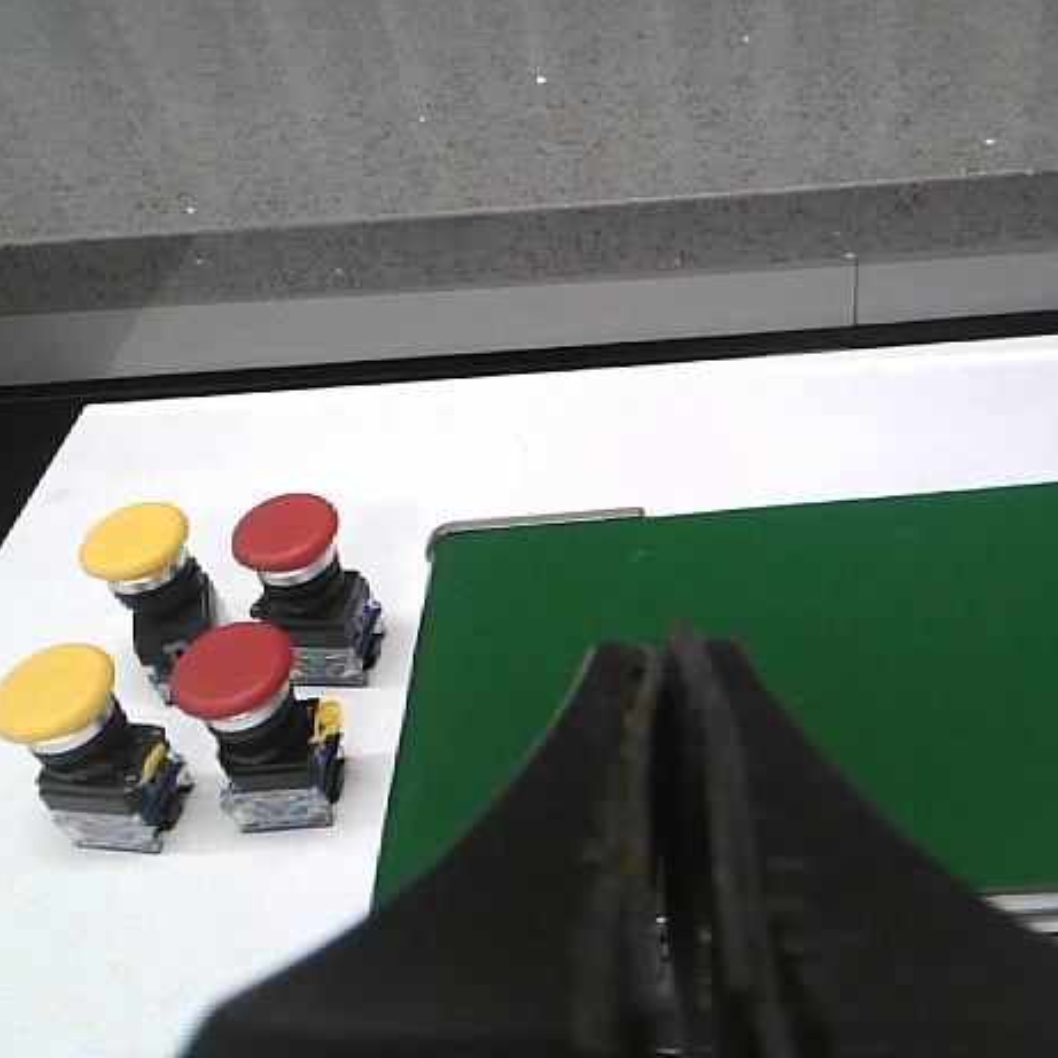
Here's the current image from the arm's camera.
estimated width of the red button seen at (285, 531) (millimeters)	36
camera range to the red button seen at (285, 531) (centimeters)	40.7
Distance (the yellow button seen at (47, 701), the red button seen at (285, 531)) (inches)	3.6
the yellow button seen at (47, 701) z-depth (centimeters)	35.4
